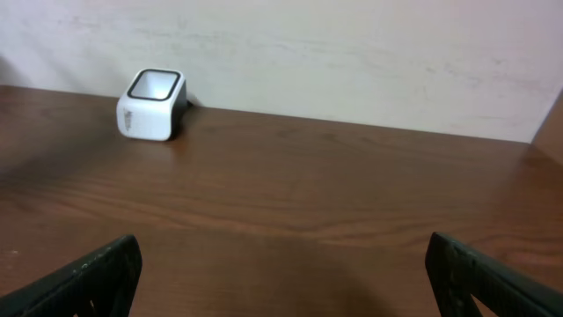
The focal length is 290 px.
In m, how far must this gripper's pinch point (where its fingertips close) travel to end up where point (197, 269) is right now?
0.206

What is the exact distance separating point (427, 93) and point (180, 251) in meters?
0.523

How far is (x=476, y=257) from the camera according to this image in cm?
7.4

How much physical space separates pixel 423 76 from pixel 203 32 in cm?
42.1

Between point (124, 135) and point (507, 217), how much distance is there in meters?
0.582

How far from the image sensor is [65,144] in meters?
0.434

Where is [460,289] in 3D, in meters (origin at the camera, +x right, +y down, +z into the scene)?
(0.053, 0.038, 0.082)

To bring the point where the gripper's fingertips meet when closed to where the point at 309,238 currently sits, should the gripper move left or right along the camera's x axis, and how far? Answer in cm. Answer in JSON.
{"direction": "right", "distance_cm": 3.4}

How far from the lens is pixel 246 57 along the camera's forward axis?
1.773ft

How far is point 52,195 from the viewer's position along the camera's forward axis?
0.338 metres

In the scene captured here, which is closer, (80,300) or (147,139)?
(80,300)

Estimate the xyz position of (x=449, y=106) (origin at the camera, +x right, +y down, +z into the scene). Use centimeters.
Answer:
(34.1, -10.1, 56.9)

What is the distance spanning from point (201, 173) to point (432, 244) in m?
0.347

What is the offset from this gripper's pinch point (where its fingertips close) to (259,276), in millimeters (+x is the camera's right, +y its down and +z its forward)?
(-18, 78, 175)

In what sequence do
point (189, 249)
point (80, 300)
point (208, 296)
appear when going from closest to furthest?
point (80, 300)
point (208, 296)
point (189, 249)

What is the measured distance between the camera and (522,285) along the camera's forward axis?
6.2 cm

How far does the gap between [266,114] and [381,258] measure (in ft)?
1.248

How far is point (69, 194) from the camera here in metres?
0.342

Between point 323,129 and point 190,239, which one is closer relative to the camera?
point 190,239

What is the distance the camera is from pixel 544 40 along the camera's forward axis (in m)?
0.502

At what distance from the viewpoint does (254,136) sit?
507 millimetres

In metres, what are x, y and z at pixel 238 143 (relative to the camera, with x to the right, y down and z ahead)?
(-0.068, -0.023, 0.483)

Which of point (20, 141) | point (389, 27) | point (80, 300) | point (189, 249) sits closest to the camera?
point (80, 300)

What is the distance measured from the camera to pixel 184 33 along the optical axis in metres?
0.523

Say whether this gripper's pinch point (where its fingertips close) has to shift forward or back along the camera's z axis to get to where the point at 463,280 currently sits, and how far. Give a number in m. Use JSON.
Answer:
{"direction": "back", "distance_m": 0.017}

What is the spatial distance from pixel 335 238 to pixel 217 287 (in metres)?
0.137

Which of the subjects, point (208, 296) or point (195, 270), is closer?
point (208, 296)
